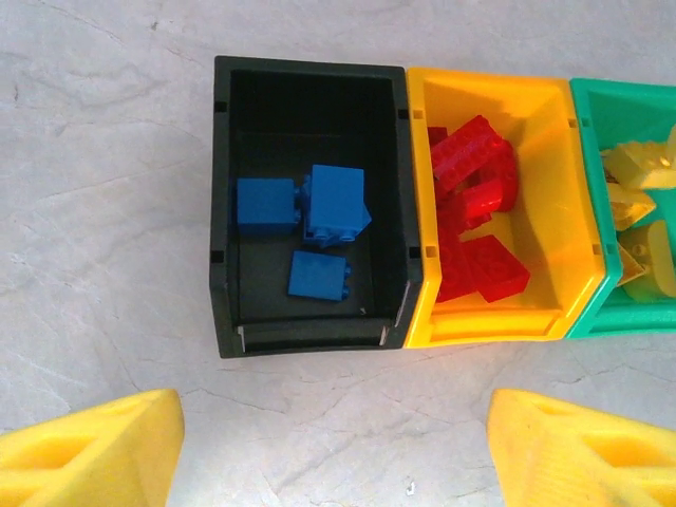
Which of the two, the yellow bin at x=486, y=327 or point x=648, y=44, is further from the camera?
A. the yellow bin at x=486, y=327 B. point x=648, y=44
B
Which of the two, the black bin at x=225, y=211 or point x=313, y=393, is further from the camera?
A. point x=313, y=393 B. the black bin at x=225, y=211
A
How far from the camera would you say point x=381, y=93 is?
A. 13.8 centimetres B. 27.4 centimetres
B
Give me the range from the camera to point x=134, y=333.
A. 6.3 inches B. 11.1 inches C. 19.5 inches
B
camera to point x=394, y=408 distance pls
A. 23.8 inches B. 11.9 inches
B
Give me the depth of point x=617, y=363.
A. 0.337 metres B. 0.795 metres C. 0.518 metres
A
